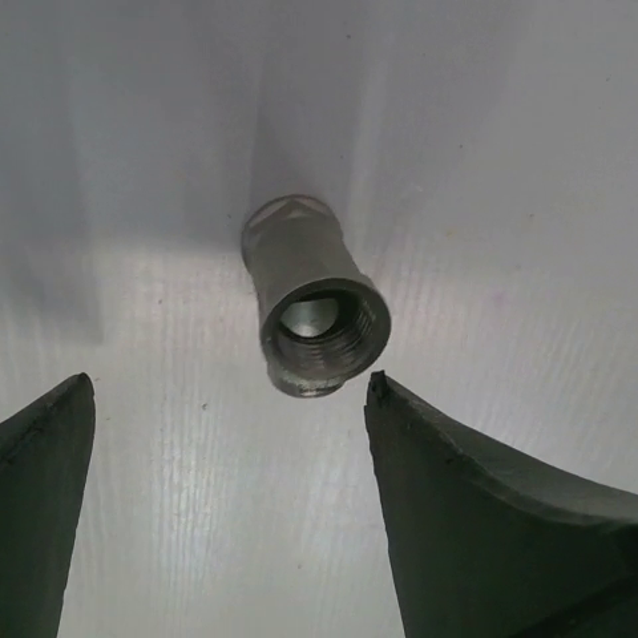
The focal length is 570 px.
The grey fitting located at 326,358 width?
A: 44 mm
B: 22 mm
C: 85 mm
B

